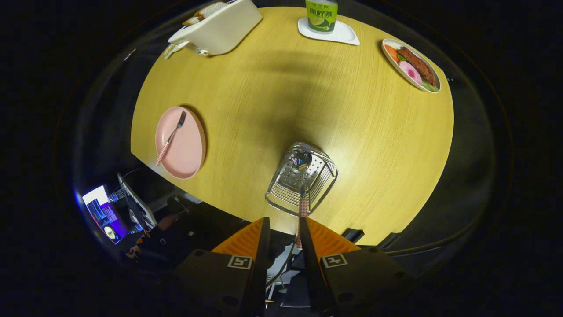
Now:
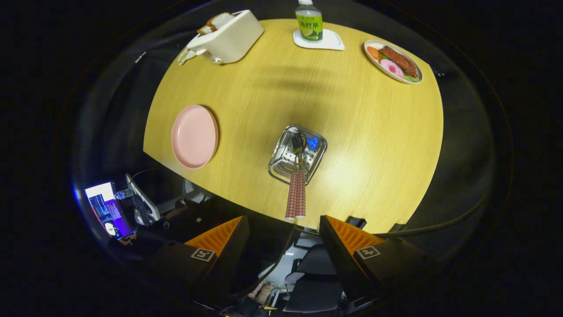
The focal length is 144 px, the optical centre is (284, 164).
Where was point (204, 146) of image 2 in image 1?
[191, 154]
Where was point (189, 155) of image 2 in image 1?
[177, 163]
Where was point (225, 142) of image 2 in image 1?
[214, 149]
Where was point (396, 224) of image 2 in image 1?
[391, 233]
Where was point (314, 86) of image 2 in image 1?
[321, 83]
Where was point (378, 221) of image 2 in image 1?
[375, 232]
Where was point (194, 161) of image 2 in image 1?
[182, 170]
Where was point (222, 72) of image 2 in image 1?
[209, 65]
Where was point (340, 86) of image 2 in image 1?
[353, 87]
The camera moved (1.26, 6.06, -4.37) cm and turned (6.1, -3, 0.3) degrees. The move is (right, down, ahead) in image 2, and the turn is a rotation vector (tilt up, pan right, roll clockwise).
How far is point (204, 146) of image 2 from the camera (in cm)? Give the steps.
Same point in image 1: (191, 154)
Lens distortion: too large to triangulate
Depth ≈ 36.5 cm
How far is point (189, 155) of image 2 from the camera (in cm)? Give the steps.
Same point in image 1: (177, 163)
Lens distortion: too large to triangulate
Depth ≈ 38.6 cm
